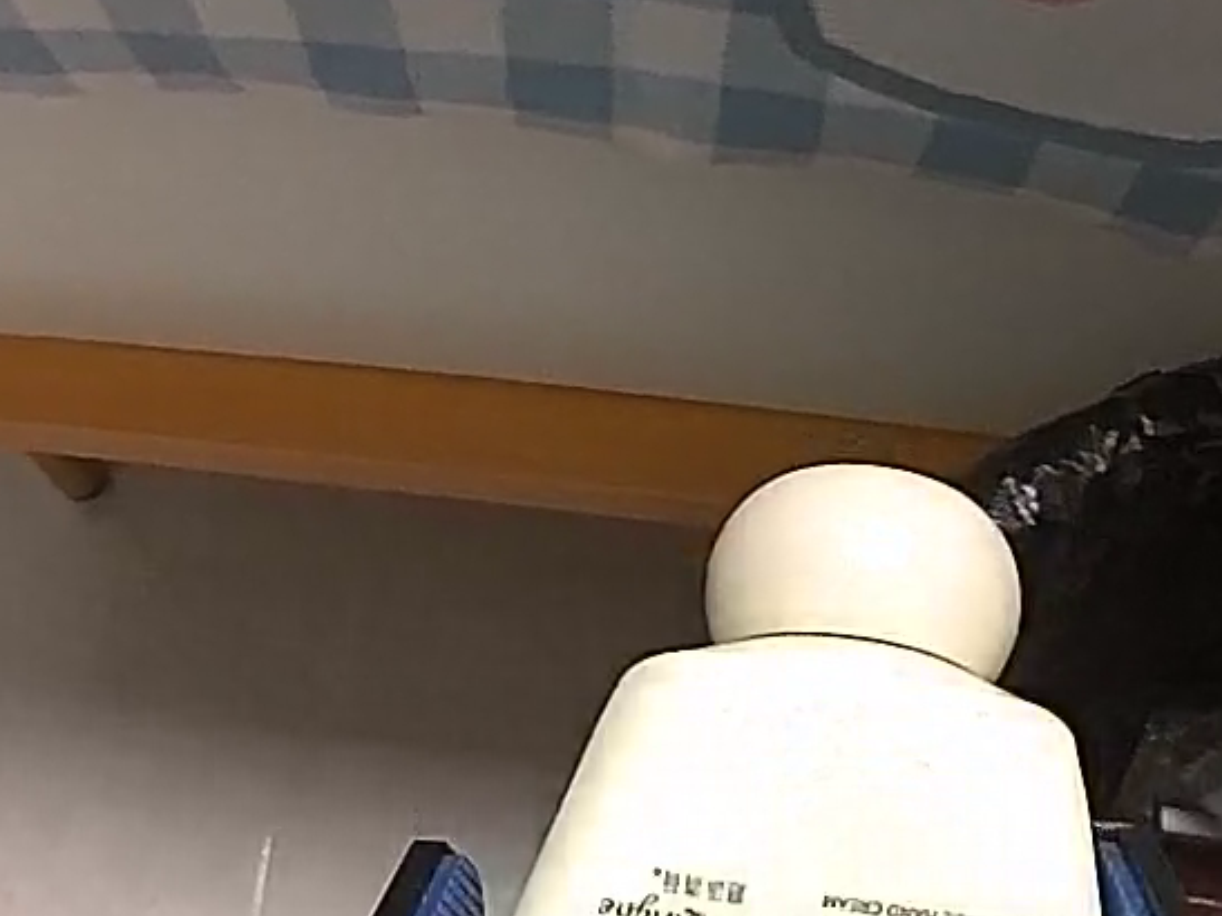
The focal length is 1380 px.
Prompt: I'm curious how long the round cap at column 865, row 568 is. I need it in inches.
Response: 1.1 inches

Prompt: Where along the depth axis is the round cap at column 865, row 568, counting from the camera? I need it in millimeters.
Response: 117 millimeters

